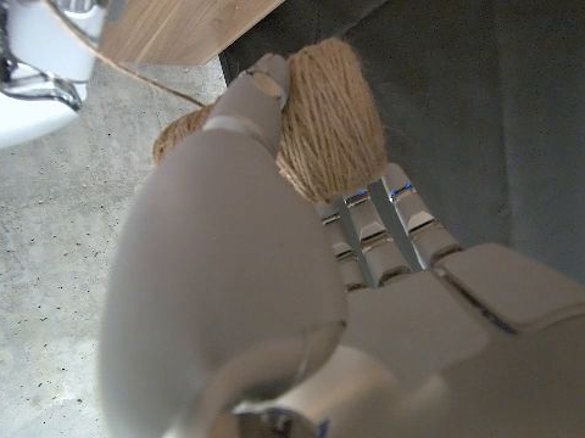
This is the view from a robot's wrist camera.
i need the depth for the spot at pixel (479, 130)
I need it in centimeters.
32.4 centimeters
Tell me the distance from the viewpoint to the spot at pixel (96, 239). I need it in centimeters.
73.2 centimeters
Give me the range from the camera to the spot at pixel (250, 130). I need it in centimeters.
7.7 centimeters
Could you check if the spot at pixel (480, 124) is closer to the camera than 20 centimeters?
no
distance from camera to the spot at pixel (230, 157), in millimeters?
61 millimeters
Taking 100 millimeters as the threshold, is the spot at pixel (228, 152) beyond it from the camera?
no
